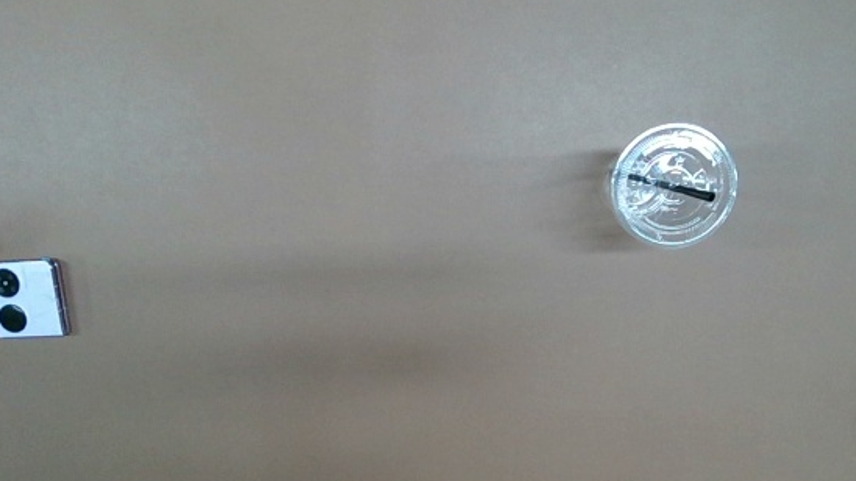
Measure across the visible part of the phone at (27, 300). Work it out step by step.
True size ~ 8.6 cm
Opposite edges: (22, 259), (33, 337)
Apparent size = sqrt((33 - 22)**2 + (337 - 259)**2) = 79 px
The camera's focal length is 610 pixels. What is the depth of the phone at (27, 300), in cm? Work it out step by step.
Distance = focal length * true size / apparent size = 610 * 8.6 / 79 = 66.4 cm
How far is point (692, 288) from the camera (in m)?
0.626
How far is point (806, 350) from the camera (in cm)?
63.1
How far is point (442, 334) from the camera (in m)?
0.653
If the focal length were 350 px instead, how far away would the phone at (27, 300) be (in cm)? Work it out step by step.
Distance = focal length * true size / apparent size = 350 * 8.6 / 79 = 38.1 cm
